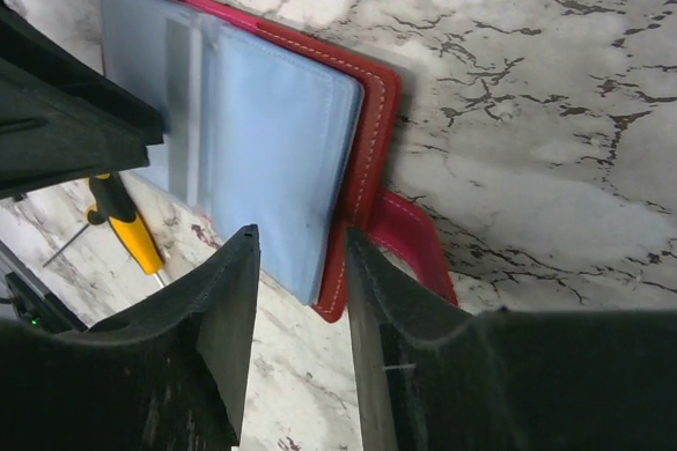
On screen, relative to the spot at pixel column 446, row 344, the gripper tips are higher.
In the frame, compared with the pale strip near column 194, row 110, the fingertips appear lower.
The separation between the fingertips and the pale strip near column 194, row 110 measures 7.6 centimeters.
